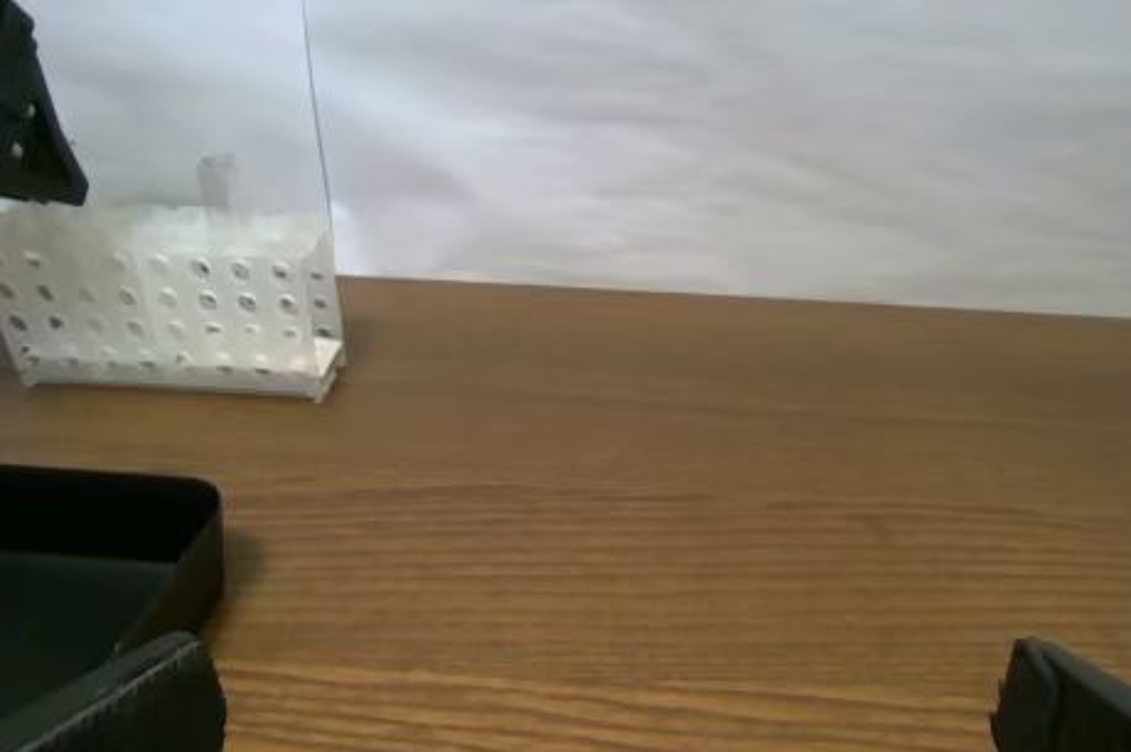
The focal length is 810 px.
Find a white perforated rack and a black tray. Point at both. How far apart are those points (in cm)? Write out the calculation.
White perforated rack: pixel (148, 296), depth: about 44.6 cm
Black tray: pixel (11, 571), depth: about 34.1 cm
Offset across the image: about 13.6 cm
Depth offset = 44.6 - 34.1 = 10.5 cm
Total distance = sqrt(offset across the image^2 + depth offset^2) = sqrt(13.6^2 + 10.5^2) = 17.2 cm
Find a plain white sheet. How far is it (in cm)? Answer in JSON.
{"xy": [1060, 151], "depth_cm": 57.0}
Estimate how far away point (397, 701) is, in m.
0.298
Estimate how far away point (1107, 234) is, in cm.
60.2
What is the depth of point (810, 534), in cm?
39.2
